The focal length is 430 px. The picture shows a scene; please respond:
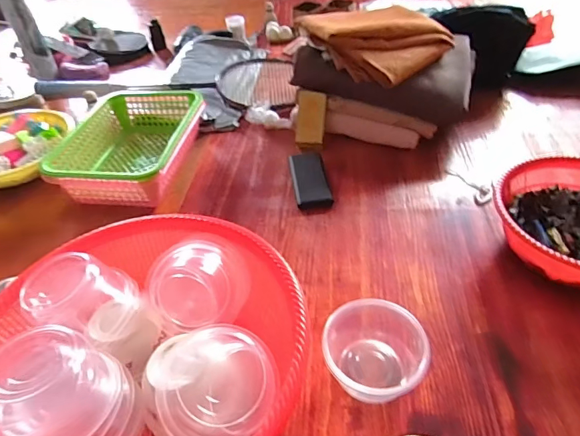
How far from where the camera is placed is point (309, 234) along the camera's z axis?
0.685 m

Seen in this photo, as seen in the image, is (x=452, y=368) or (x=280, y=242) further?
(x=280, y=242)

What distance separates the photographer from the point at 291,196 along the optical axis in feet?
2.468

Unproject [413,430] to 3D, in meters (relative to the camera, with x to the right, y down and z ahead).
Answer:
(0.136, 0.233, 0.467)

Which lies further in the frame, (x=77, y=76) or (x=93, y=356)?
(x=77, y=76)

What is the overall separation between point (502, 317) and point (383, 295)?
154 mm

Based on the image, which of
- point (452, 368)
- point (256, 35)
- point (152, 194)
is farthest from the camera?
point (256, 35)

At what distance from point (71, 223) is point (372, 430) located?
0.589 metres

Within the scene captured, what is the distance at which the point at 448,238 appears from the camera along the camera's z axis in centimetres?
66.2

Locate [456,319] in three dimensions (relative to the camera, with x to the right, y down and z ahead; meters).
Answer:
(0.219, 0.134, 0.562)

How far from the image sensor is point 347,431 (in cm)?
46.5

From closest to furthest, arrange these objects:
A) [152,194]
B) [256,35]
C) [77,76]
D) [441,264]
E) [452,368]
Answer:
[452,368]
[441,264]
[152,194]
[77,76]
[256,35]

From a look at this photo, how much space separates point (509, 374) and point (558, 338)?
83mm

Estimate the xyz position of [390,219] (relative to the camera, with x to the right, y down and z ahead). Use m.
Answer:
(0.165, 0.002, 0.700)

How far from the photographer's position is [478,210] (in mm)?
699

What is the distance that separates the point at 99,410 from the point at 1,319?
6.68 inches

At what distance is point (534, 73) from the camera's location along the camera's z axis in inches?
38.42

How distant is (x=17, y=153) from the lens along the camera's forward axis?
2.698 ft

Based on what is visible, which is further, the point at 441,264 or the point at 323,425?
the point at 441,264

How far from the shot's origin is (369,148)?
84.1 cm

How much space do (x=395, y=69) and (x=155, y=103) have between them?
1.663ft

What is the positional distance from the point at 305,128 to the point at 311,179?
13.0 centimetres

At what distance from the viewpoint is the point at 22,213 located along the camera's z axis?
0.771m
